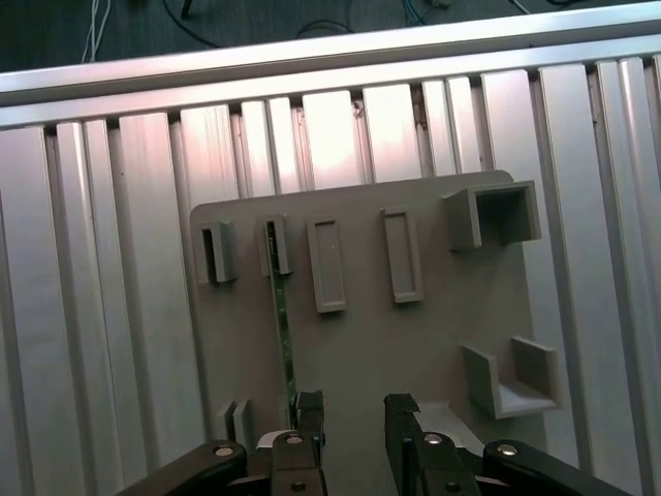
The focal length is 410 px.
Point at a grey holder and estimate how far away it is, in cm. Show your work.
Position in the image: (529, 395)
Opposite edges: (468, 384), (557, 370)
Size in the image = sqrt((557 - 468)^2 + (384 - 370)^2) = 90 px
Actual size: about 5.1 cm
Distance = focal length * actual size / size in the image = 410 * 5.1 / 90 = 23.2 cm
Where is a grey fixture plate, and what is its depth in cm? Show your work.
Position in the image: (368, 348)
Opposite edges: (203, 360), (530, 322)
Size in the image = sqrt((530 - 203)^2 + (360 - 322)^2) = 329 px
Actual size: about 20.8 cm
Distance = focal length * actual size / size in the image = 410 * 20.8 / 329 = 25.9 cm
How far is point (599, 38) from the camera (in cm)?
27.3
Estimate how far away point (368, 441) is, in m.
0.255
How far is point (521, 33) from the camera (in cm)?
26.8
